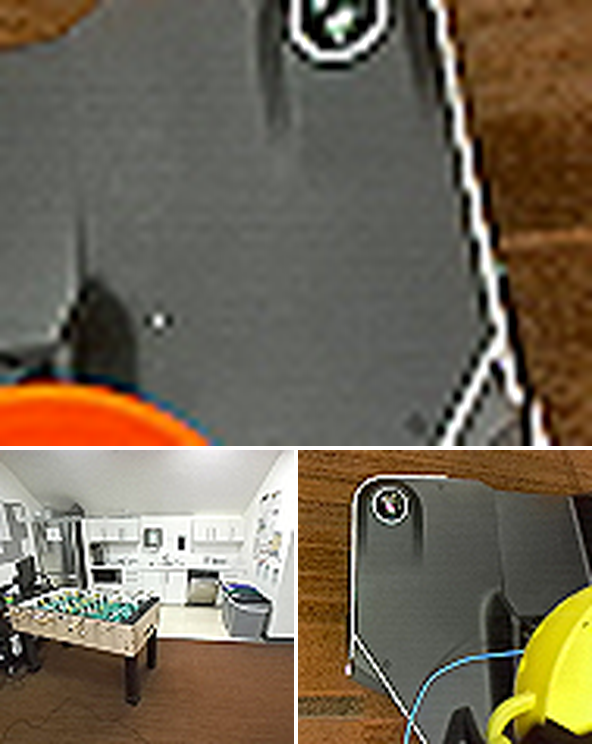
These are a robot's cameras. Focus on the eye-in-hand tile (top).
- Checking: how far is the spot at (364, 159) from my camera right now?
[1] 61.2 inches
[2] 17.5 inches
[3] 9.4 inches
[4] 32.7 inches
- [2] 17.5 inches
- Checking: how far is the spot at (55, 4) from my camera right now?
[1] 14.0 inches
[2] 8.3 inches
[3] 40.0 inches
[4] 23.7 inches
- [4] 23.7 inches
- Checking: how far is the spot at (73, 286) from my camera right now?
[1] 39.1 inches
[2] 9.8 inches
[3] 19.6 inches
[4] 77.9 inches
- [3] 19.6 inches
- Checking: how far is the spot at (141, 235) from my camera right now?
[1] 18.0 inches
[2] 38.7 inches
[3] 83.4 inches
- [1] 18.0 inches
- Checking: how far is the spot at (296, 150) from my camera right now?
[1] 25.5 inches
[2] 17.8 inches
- [2] 17.8 inches
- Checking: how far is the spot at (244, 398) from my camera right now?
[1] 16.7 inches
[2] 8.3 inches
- [1] 16.7 inches
